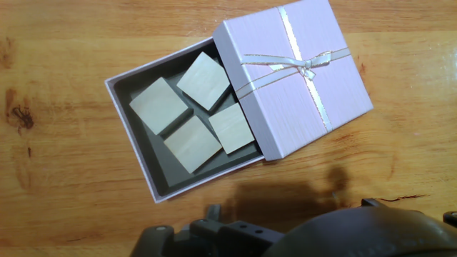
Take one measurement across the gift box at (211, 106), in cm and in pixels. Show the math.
Actual size ≈ 27.4 cm
Edges: (131, 141), (348, 49)
Apparent size = sqrt((348 - 131)^2 + (141 - 49)^2) = 236 px
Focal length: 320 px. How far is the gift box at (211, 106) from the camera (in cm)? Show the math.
Depth = focal length * actual size / apparent size = 320 * 27.4 / 236 = 37.2 cm
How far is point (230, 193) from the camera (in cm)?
42.7
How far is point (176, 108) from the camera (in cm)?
37.4
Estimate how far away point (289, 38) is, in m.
0.353
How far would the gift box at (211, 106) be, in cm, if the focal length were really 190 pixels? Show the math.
Depth = focal length * actual size / apparent size = 190 * 27.4 / 236 = 22.1 cm
